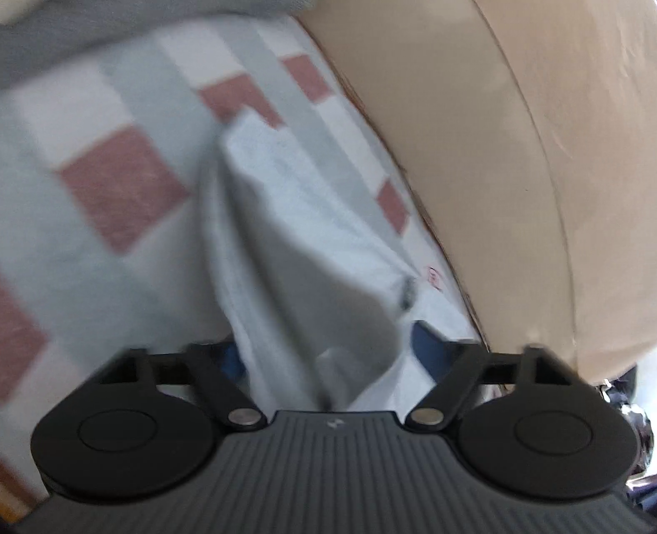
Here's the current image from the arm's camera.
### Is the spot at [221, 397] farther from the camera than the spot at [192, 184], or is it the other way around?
the spot at [192, 184]

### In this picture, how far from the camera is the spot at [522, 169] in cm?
37.3 cm

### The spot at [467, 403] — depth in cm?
7.0 cm

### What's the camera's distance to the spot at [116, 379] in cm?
7.3 cm

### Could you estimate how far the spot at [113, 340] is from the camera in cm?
12.9 cm

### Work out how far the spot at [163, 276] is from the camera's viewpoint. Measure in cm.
16.0 cm

